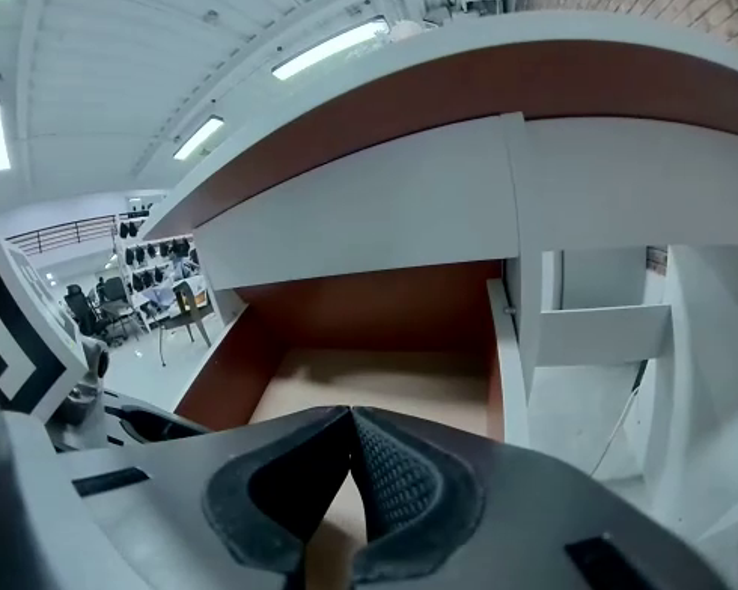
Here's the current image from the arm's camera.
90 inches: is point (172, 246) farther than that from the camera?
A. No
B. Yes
B
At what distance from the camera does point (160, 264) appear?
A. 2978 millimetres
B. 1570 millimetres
A
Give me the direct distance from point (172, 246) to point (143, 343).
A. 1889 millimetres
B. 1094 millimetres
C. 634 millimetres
A
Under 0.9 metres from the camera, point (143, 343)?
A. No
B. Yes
A
